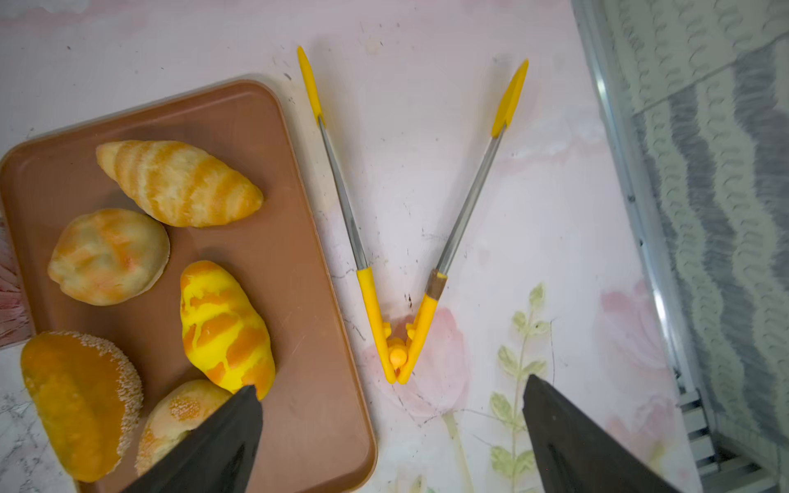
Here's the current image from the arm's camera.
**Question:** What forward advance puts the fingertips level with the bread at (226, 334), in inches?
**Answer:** approximately 4.4 inches

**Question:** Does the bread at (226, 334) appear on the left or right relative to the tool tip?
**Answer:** left

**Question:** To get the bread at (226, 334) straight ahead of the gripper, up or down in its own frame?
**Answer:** down

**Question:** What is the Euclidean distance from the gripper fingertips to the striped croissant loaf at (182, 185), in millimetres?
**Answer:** approximately 236 millimetres

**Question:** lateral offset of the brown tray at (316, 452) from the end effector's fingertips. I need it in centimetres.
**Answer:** left: 7.4 centimetres

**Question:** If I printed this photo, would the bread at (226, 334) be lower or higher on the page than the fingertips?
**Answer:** higher

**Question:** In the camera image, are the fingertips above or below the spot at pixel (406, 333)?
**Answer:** below

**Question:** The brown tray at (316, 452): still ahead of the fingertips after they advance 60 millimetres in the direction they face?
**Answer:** yes

